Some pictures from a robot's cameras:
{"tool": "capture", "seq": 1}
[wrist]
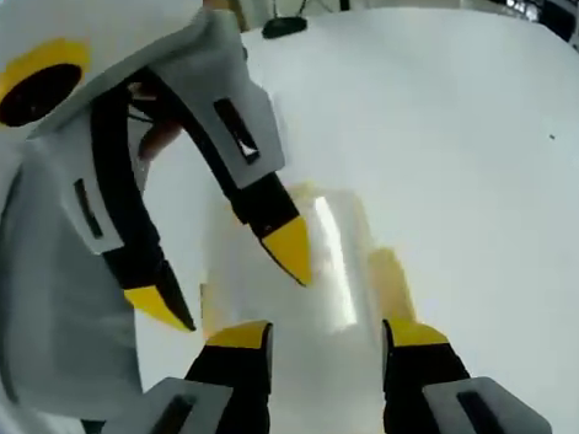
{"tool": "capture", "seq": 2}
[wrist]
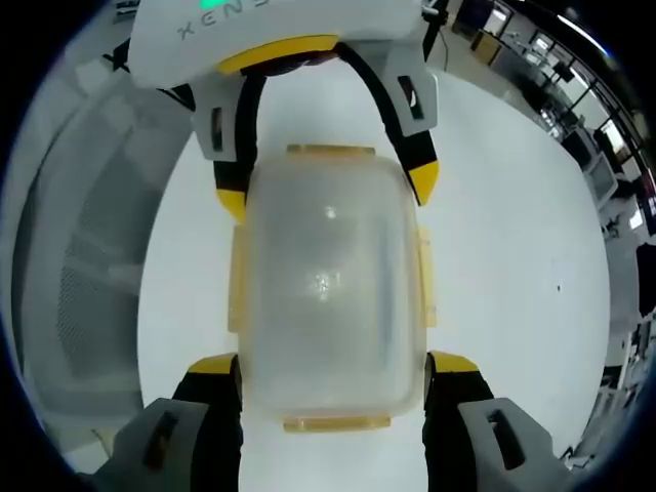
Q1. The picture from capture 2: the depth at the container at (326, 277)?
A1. 5.1 inches

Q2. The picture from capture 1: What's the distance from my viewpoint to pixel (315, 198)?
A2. 10.1 inches

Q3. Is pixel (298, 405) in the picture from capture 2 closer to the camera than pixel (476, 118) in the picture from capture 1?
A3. Yes

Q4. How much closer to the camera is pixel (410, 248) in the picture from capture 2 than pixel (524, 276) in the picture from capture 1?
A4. 1.2 inches

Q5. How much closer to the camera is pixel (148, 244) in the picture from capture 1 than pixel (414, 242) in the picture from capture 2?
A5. 1.2 inches

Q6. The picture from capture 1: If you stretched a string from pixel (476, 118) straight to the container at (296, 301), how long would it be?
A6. 12.3 inches

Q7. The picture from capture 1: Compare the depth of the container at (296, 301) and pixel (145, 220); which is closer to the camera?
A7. Pixel (145, 220)

